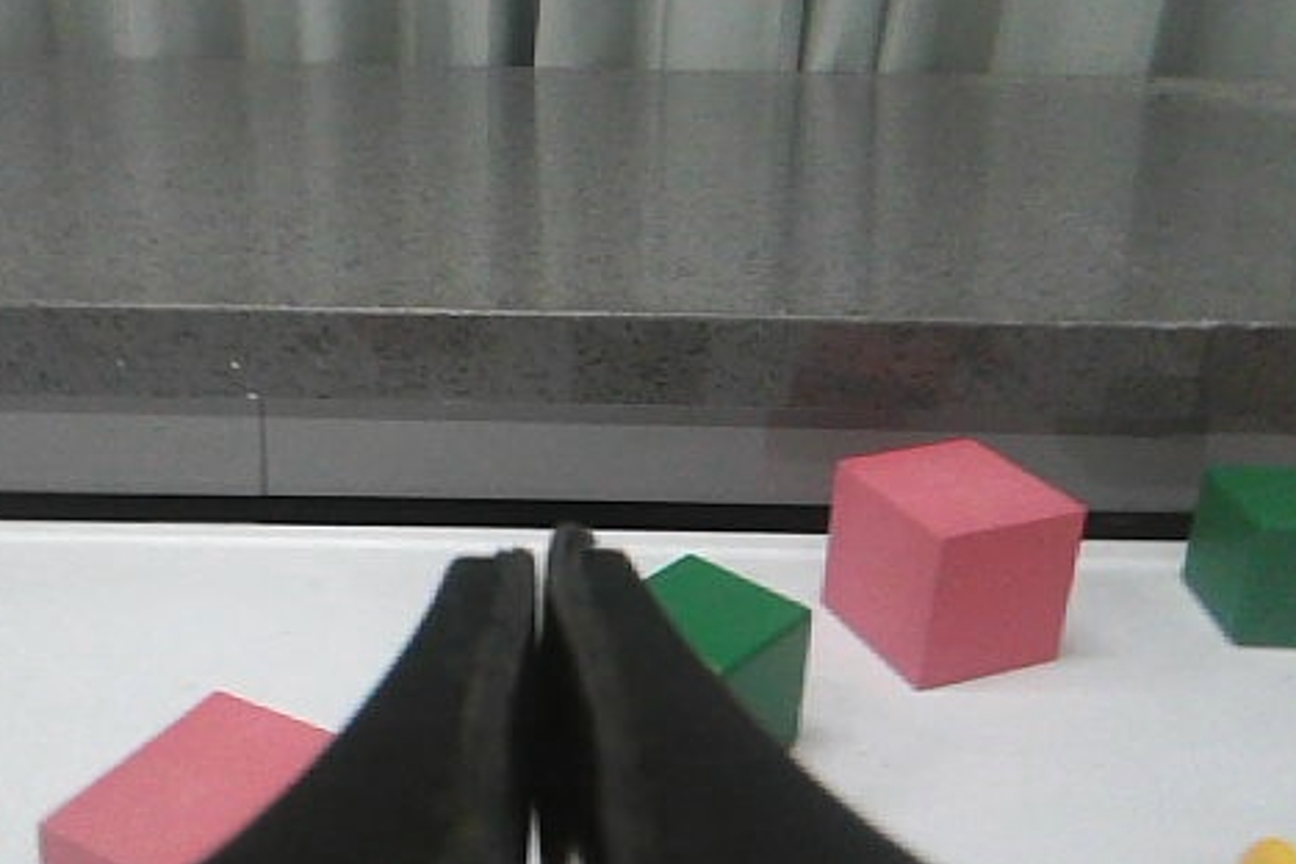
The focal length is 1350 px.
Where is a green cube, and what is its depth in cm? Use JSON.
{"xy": [1289, 552], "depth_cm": 48.6}
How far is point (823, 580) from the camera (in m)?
0.52
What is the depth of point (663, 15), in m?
1.15
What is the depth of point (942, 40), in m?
1.16
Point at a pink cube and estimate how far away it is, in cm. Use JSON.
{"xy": [956, 546], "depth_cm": 45.2}
